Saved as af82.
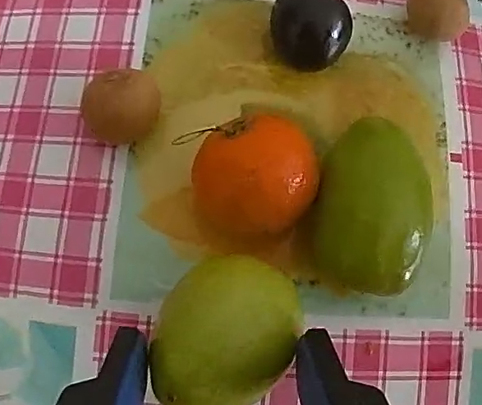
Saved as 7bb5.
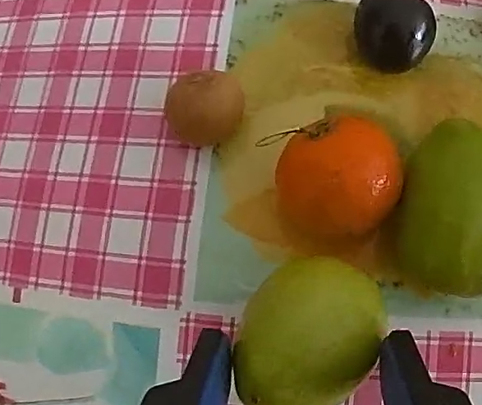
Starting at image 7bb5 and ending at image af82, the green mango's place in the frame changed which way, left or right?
left
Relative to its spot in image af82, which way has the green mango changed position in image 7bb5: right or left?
right
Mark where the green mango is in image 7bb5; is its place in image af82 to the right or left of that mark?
left
